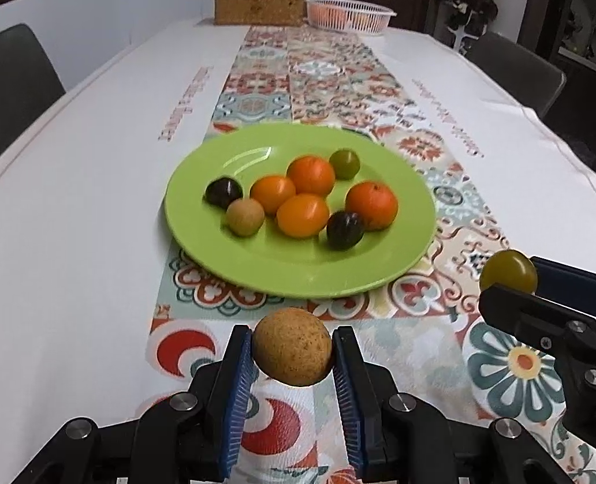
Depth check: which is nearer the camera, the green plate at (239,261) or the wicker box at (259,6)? green plate
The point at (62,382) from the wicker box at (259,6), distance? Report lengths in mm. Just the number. 986
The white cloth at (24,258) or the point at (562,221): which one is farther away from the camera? point at (562,221)
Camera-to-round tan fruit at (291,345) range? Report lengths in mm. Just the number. 107
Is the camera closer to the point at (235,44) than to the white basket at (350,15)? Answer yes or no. Yes.
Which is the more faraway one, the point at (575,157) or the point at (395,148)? point at (575,157)
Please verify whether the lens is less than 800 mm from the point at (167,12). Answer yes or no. No.
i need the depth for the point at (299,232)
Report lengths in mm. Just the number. 249
